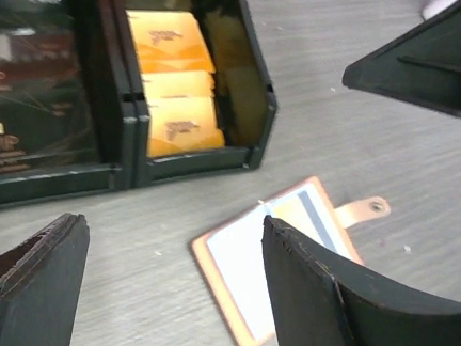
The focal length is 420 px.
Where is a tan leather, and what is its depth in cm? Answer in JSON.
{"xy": [371, 208], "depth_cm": 41.1}
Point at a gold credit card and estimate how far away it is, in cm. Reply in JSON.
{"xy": [168, 37], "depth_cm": 38.8}
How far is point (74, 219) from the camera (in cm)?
13.4
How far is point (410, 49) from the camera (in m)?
0.242
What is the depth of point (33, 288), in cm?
9.4
